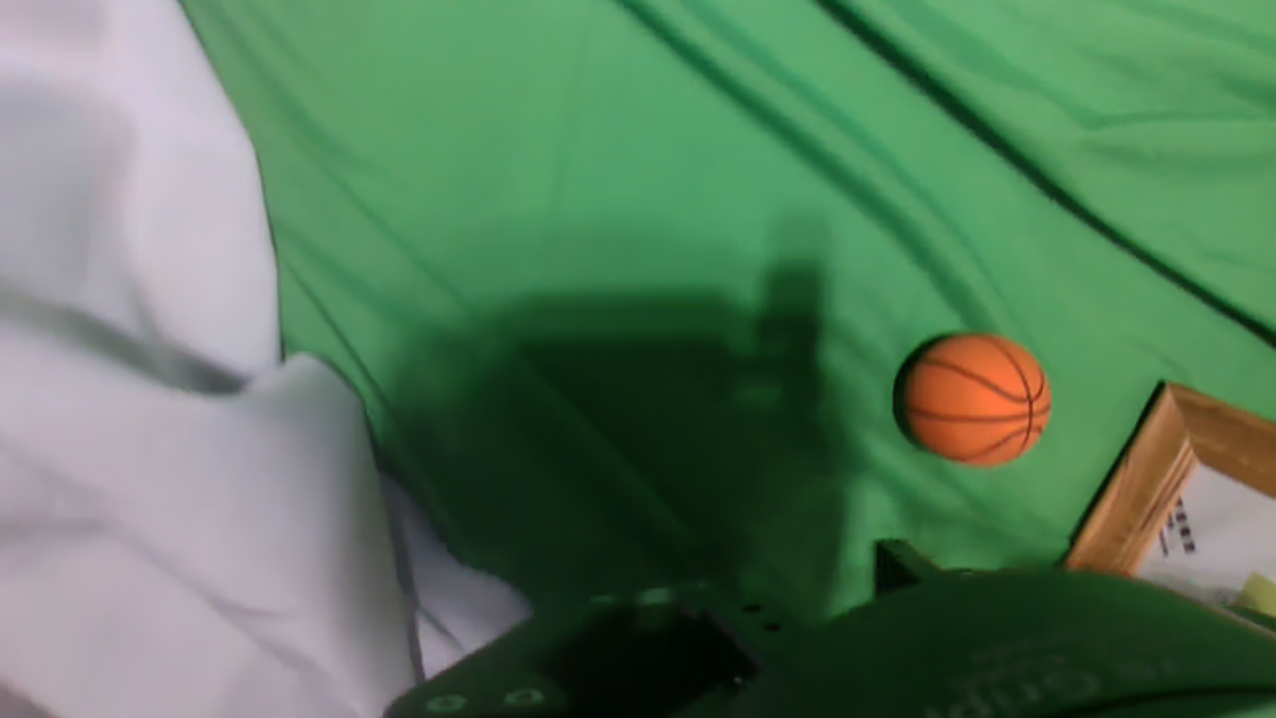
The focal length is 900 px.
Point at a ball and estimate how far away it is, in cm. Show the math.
Pixel: (977, 387)
Endpoints: (977, 334), (977, 465)
Size in the image = 465 - 334 = 131 px
Actual size: about 5.7 cm
Depth = focal length * actual size / size in the image = 900 * 5.7 / 131 = 39.2 cm
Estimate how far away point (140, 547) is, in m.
0.30
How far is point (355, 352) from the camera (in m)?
0.40
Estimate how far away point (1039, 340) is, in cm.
43.0
